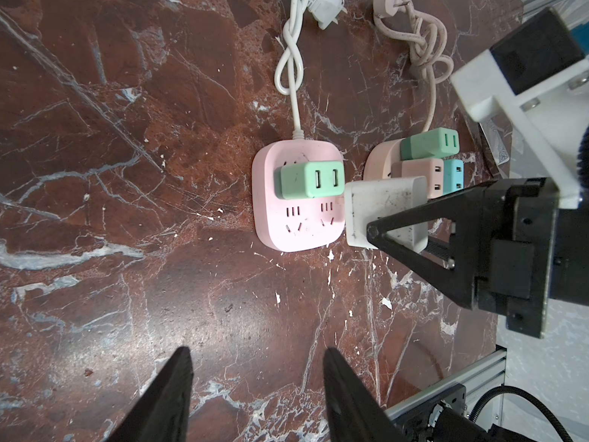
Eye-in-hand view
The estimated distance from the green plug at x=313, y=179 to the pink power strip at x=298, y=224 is 6.1 cm.
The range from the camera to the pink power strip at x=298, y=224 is 24.1 cm.
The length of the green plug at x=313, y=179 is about 5.1 cm.
